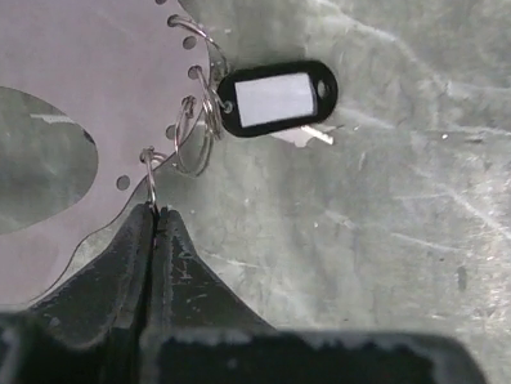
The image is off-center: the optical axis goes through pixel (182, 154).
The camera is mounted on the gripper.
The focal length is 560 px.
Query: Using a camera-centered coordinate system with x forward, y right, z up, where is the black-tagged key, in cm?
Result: (18.3, 3.2, 1.9)
